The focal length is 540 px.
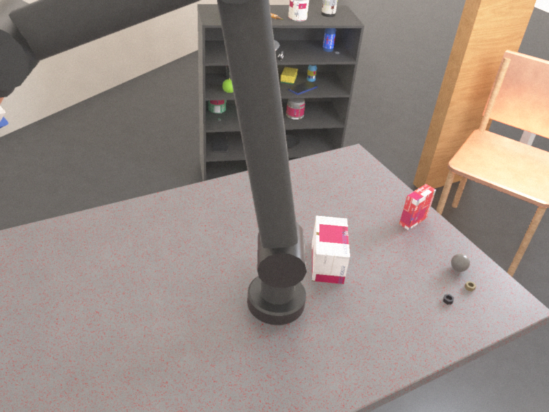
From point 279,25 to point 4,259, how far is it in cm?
161.2

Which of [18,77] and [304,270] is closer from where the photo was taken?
[18,77]

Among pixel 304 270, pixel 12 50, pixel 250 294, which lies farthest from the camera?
pixel 250 294

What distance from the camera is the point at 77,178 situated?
2.789 meters

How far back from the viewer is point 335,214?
1303 mm

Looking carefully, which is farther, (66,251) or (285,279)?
(66,251)

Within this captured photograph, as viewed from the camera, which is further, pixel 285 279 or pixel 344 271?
pixel 344 271

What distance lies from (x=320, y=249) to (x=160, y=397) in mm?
410

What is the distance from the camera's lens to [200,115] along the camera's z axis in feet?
9.012

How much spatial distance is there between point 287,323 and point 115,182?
1.984m

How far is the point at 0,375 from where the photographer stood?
2.959 feet

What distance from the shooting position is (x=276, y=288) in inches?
39.16

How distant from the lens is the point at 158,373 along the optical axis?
3.044 ft

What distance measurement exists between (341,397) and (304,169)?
0.676 meters

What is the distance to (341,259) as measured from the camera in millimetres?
1080

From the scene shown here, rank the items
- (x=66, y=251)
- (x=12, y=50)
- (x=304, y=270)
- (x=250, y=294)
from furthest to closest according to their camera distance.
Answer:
1. (x=66, y=251)
2. (x=250, y=294)
3. (x=304, y=270)
4. (x=12, y=50)

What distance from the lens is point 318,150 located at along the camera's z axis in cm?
283.3

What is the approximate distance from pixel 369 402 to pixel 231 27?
0.642 metres

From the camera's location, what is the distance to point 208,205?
4.247 ft

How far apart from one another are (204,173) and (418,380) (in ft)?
6.364

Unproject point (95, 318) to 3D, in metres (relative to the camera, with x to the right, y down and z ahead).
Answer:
(-0.335, 0.211, 1.009)

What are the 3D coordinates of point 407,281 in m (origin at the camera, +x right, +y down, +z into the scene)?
(0.282, 0.160, 1.144)

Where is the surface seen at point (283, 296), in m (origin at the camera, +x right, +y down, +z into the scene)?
(0.017, 0.171, 1.011)
